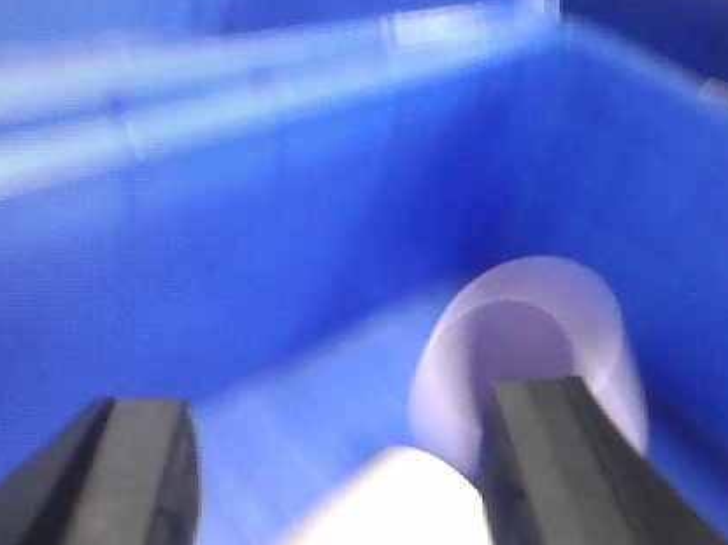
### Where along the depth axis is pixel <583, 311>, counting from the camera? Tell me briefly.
In this image, the depth of pixel <583, 311> is roughly 35.8 centimeters.

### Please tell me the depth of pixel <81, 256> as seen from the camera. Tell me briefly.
The camera sees pixel <81, 256> at a depth of 29.4 centimeters.

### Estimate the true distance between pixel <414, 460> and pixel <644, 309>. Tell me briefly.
The estimated distance from pixel <644, 309> to pixel <414, 460> is 21.0 centimeters.

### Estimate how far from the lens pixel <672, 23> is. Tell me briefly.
The estimated depth of pixel <672, 23> from the camera is 52.2 centimeters.

